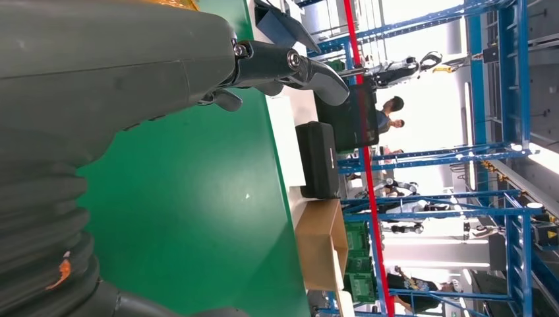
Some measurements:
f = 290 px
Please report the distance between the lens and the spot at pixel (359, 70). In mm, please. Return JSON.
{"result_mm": 2525}
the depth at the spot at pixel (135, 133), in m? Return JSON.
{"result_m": 0.364}
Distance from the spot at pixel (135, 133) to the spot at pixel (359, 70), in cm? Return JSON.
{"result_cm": 246.4}
